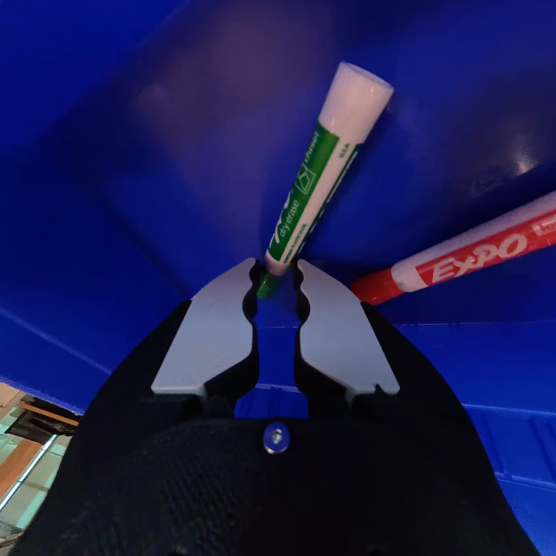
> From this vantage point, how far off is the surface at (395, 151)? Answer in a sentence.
I'd say 9.4cm.
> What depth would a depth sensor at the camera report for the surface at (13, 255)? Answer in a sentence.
It's 12.1cm away.
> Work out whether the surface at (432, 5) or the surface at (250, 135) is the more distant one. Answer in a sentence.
The surface at (250, 135) sits farther back.
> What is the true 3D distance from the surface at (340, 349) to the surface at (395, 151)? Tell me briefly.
~8.1cm
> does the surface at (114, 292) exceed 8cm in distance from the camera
yep
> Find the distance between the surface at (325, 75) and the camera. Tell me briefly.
Approximately 8.3cm.
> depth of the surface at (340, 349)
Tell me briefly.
Maybe 7.5cm.
